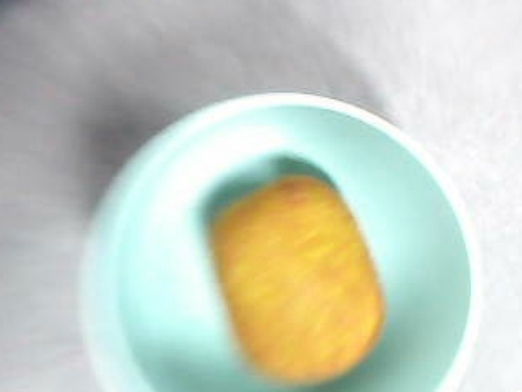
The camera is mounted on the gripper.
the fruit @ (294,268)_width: 5.1 cm
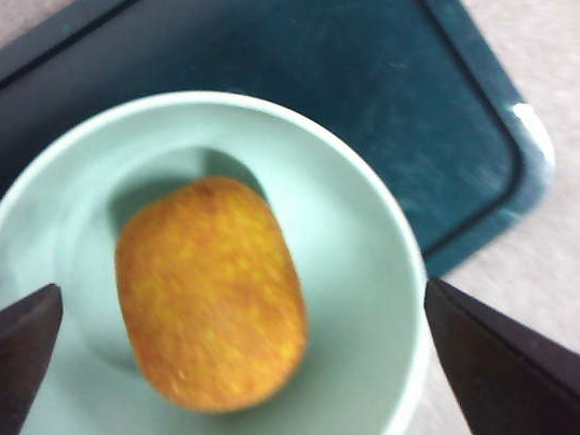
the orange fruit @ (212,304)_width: 5.5 cm
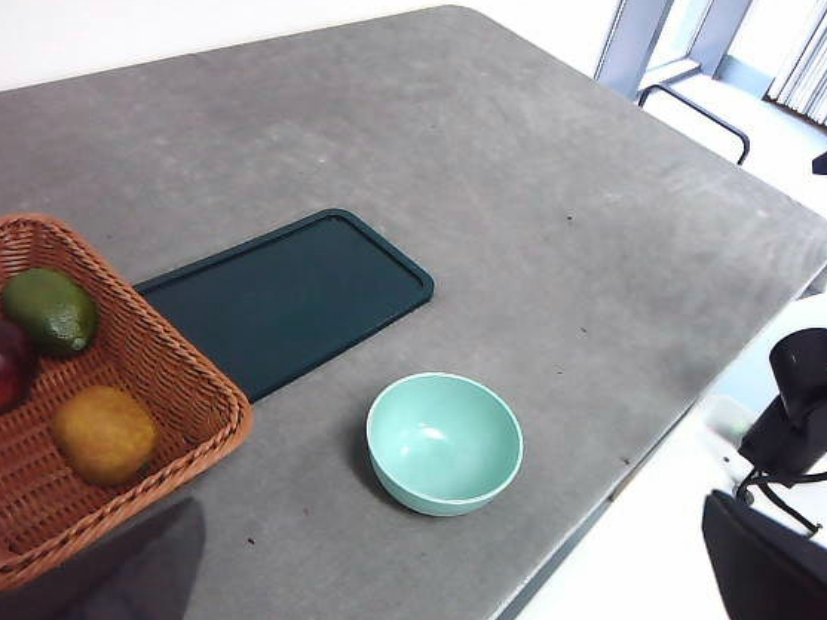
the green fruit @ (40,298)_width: 5.0 cm
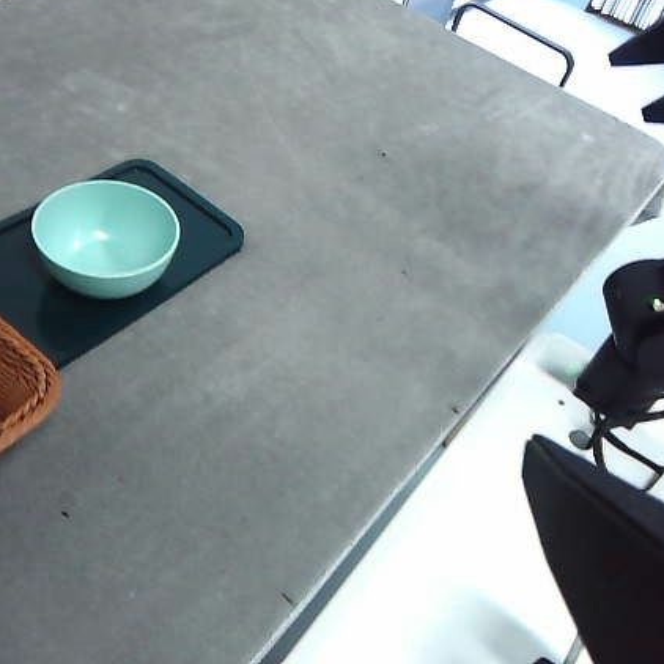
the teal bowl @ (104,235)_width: 11.8 cm
